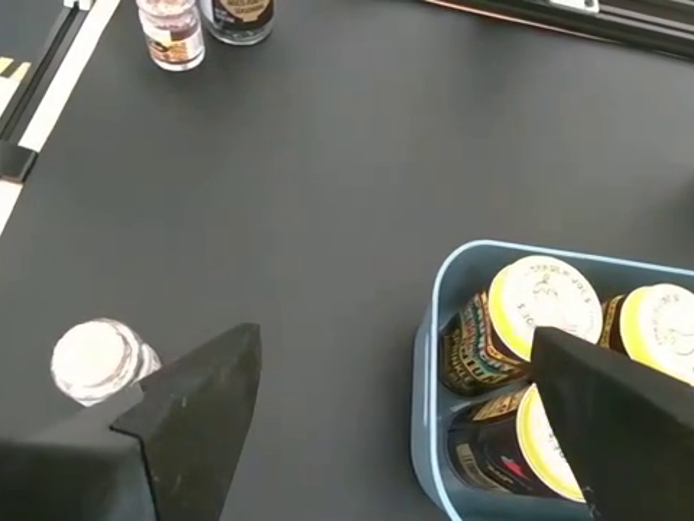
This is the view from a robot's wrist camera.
The z-distance from the camera to the spot at (x=398, y=49) is 41.0 cm.
The z-distance from the camera to the spot at (x=52, y=269) is 29.1 cm.
The depth of the spot at (x=5, y=410) is 25.6 cm.
The distance separating the spot at (x=655, y=303) and the spot at (x=427, y=122) is roughly 22.5 cm.
